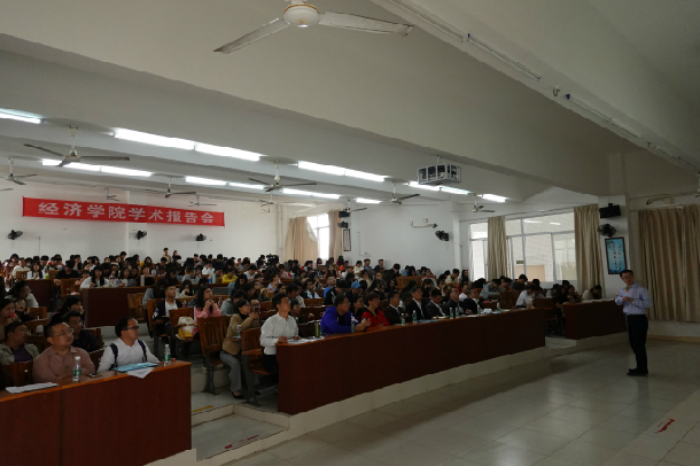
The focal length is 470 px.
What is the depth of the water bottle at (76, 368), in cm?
376.4
